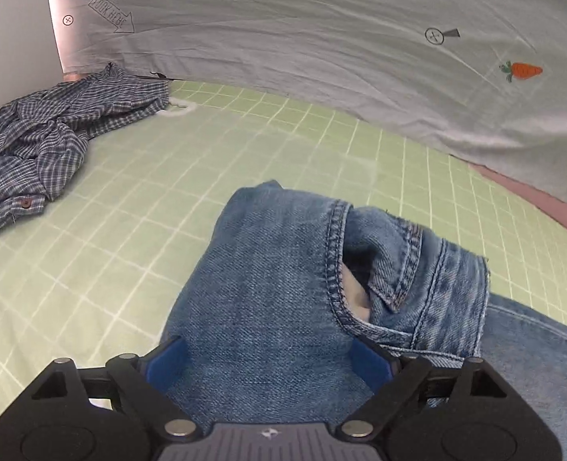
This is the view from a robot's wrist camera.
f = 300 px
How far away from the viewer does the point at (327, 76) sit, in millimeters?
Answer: 440 mm
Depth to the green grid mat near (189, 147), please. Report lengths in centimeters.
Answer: 34.5 cm
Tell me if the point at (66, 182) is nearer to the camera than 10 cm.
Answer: Nope
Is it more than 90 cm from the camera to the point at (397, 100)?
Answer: Nope
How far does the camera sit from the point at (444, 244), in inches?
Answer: 7.2 in
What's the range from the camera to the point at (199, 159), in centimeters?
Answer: 32.9 cm
